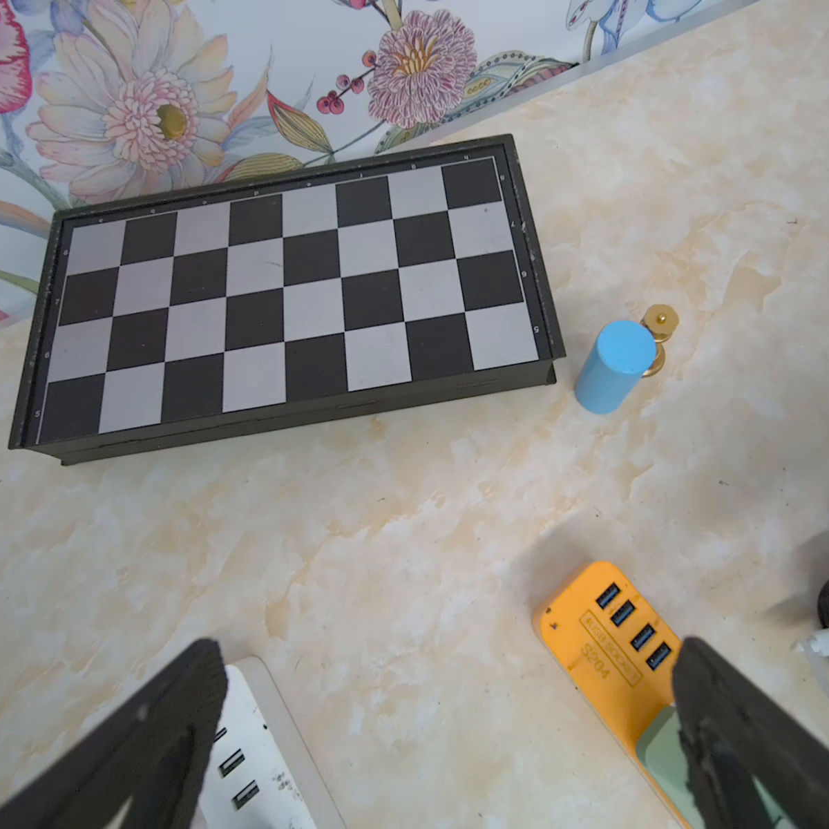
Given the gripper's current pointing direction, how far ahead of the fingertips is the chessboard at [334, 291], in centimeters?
21.8 centimeters

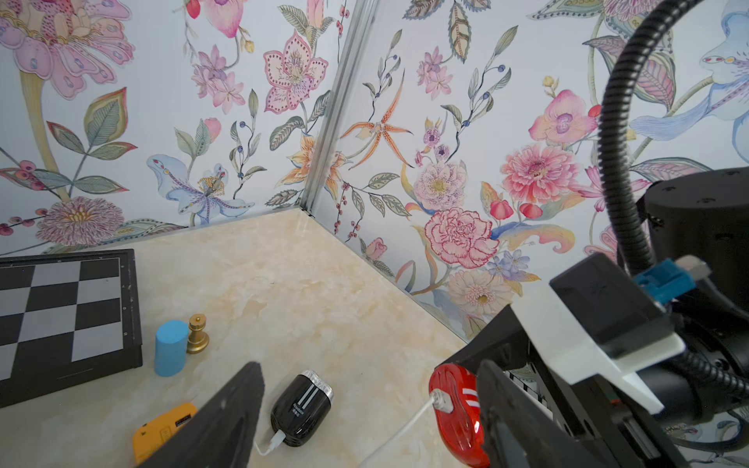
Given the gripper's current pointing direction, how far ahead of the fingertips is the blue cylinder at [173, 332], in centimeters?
14.9 centimeters

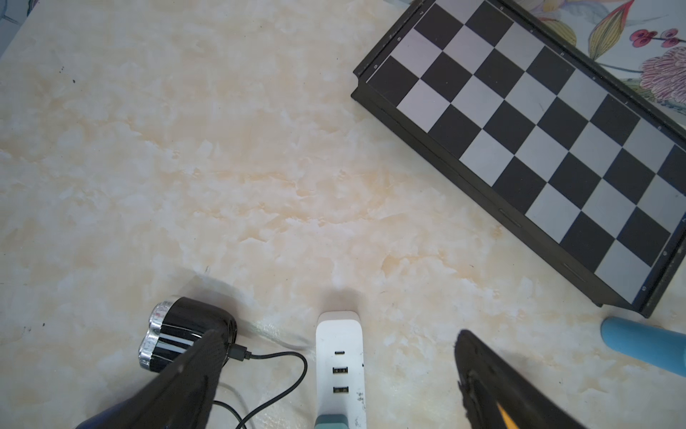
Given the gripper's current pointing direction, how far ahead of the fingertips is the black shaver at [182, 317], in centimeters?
7.7 centimeters

